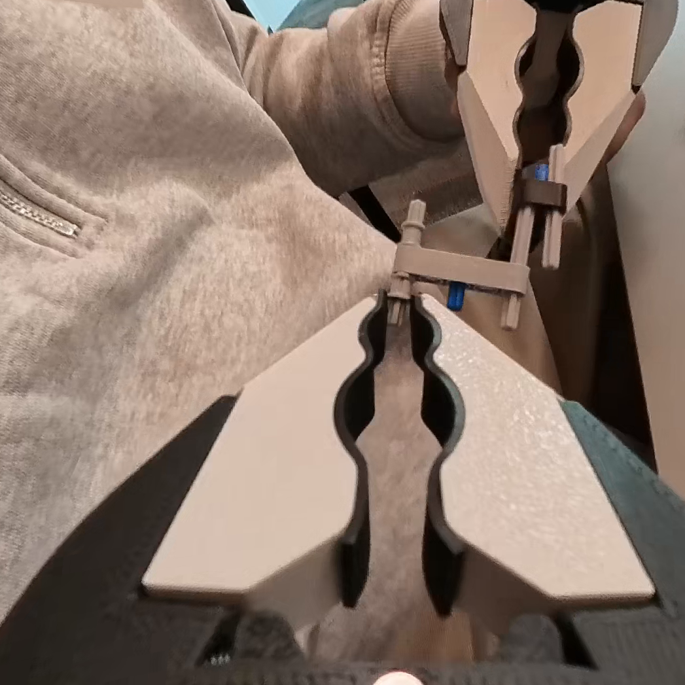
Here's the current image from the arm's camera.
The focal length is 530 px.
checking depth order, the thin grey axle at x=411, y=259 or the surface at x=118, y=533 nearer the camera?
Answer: When the thin grey axle at x=411, y=259 and the surface at x=118, y=533 are compared by distance to the camera, the closer is the surface at x=118, y=533.
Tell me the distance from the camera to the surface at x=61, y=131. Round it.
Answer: The distance between the lens and the surface at x=61, y=131 is 9 inches.
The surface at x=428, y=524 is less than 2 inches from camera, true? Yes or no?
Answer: no
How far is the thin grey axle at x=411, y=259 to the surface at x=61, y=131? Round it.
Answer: In the real scene, the thin grey axle at x=411, y=259 and the surface at x=61, y=131 are separated by 6 inches, point to point.
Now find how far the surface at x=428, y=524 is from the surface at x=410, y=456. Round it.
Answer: In the real scene, the surface at x=410, y=456 and the surface at x=428, y=524 are separated by 5 inches, point to point.
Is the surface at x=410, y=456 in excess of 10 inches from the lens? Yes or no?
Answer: no
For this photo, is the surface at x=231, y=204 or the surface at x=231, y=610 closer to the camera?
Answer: Of the surface at x=231, y=204 and the surface at x=231, y=610, the one in front from the camera's view is the surface at x=231, y=610.
